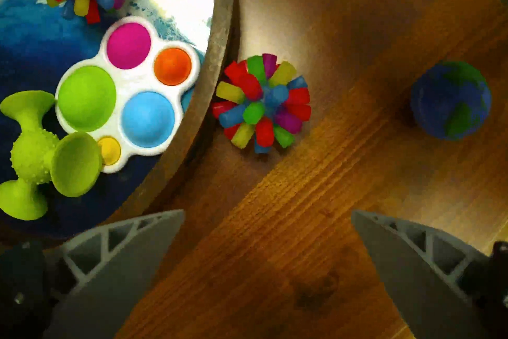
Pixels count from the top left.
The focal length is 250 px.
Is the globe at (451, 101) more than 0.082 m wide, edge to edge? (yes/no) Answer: No.
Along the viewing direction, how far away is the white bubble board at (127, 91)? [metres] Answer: I'd say 0.211 m.
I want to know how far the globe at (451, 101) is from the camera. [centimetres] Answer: Depth: 17.4 cm.
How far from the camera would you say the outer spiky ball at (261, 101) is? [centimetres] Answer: 17.4 cm or so.
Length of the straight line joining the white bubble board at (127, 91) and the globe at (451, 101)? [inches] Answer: Roughly 10.3 in.
